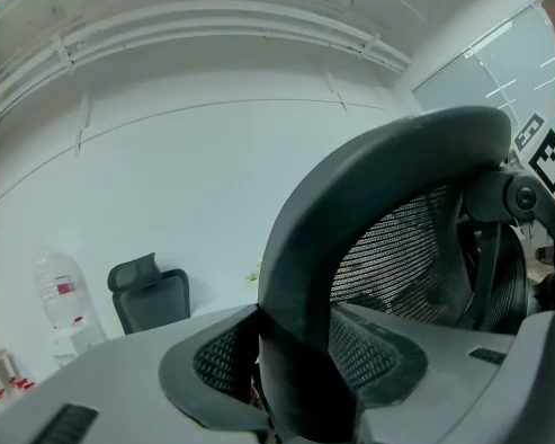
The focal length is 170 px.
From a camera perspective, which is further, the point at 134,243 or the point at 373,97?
the point at 373,97

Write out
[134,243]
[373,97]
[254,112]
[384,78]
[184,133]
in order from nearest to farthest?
[134,243], [184,133], [254,112], [373,97], [384,78]

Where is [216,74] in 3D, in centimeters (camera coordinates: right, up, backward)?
(-63.8, 146.7, -137.8)

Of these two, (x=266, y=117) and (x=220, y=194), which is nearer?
(x=220, y=194)

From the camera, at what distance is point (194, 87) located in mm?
1288

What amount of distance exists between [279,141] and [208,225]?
88.8 centimetres

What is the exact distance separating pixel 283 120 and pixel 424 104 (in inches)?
96.34

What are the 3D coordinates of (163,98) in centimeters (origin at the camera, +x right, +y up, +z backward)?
(-102.9, 108.4, -119.5)

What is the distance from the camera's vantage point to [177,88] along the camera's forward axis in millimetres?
1245

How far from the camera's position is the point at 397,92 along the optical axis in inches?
83.78

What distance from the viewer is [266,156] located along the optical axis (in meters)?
1.312

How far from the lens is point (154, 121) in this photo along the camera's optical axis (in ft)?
3.737

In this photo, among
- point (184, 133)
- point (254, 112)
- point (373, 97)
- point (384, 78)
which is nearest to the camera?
point (184, 133)

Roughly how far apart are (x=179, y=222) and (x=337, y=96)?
215.1 centimetres

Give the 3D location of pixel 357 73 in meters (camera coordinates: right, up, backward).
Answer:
(1.220, 2.378, -2.048)

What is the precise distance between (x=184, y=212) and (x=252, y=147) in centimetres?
71.1

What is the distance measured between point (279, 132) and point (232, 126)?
0.402 metres

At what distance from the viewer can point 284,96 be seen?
151.3 cm

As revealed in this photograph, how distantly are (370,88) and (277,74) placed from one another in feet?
5.193

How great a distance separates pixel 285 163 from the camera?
134.1cm

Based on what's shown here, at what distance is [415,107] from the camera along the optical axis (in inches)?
77.07

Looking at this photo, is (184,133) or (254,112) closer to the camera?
(184,133)

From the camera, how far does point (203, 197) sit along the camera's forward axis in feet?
3.709
